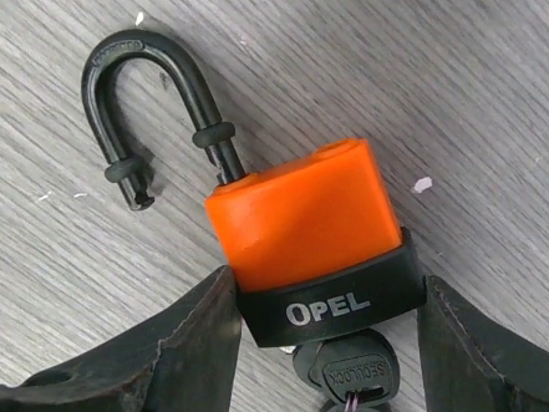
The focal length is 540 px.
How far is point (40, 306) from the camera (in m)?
0.159
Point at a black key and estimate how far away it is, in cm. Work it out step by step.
Location: (347, 365)
Endpoints: (306, 382), (398, 360)
Span in the image = √((398 - 306)² + (382 - 360)²) = 95 px
Real span ≈ 2.7 cm
Distance = focal length · real span / span in the image = 540 · 2.7 / 95 = 15.3 cm
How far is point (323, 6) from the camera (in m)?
0.126
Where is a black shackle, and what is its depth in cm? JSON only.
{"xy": [135, 42], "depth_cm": 12.6}
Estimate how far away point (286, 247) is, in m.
0.130
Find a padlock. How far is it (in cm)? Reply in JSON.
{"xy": [314, 240], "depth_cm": 13.0}
